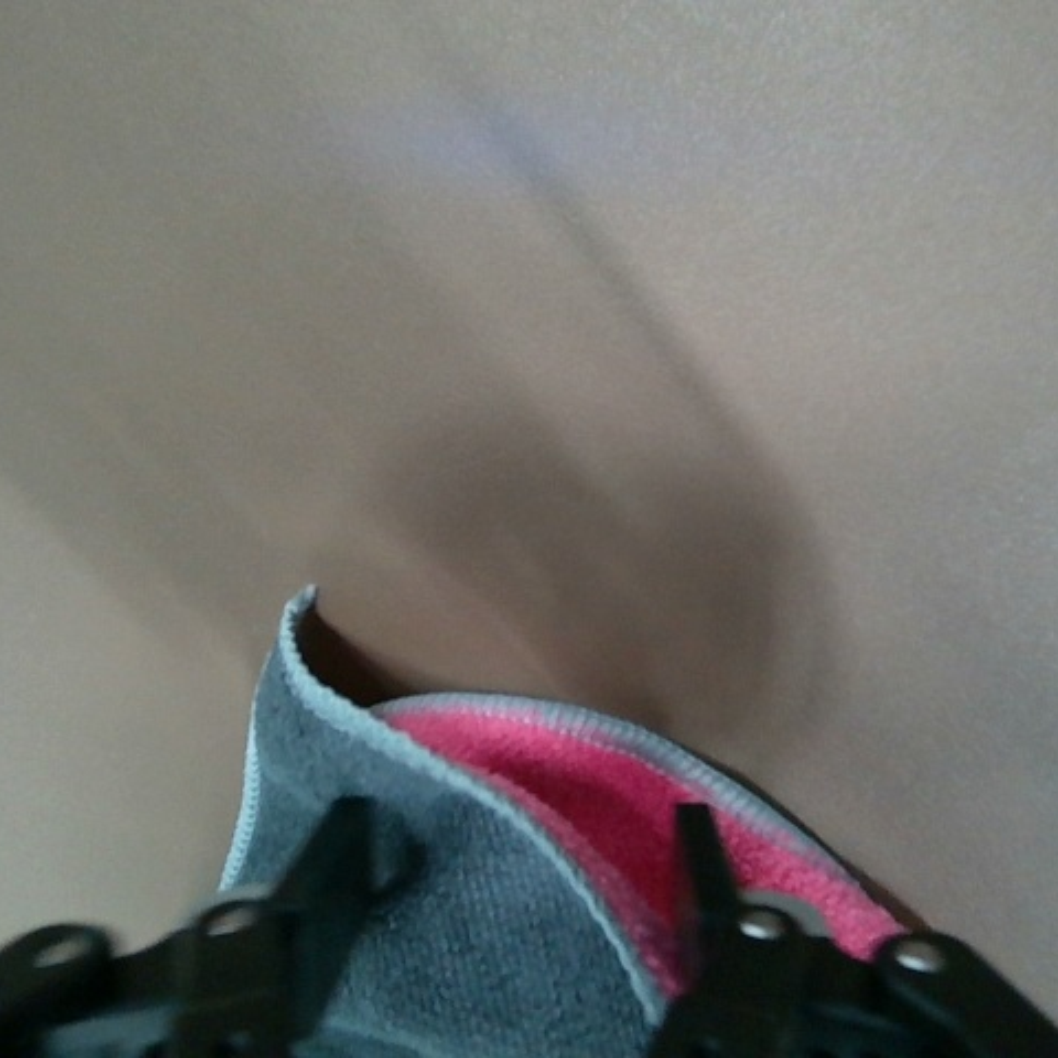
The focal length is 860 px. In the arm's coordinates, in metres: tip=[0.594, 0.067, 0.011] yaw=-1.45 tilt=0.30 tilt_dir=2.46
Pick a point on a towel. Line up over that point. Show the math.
Towel: pixel (525, 946)
Where the gripper would land: (526, 842)
Gap right in the picture ≈ 0.006 m
Gap up in the picture ≈ -0.002 m
Picture right, in the arm's axes = (cos(yaw), sin(yaw)) = (cos(-1.45), sin(-1.45)) = (0.121, -0.993)
Picture up, in the arm's axes = (-sin(yaw), cos(yaw)) = (0.993, 0.121)
Move = gap right × picture right + gap up × picture up = 0.006 × (0.121, -0.993) + (-0.002) × (0.993, 0.121) = (-0.001, -0.006) m
Goal = tip + move = (0.594, 0.067) + (-0.001, -0.006) = (0.593, 0.061) m
Length of the move = √((-0.001)² + (-0.006)²) = 0.006 m
Lined up to begin with (within 0.02 m)? 0.006 < 0.02, so yes
